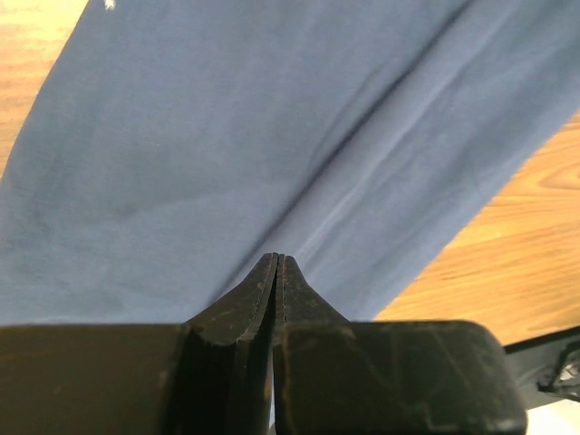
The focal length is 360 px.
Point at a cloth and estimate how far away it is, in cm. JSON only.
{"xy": [200, 136], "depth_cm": 17.3}
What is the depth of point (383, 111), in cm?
18.9
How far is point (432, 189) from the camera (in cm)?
22.5
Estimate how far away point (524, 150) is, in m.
0.229
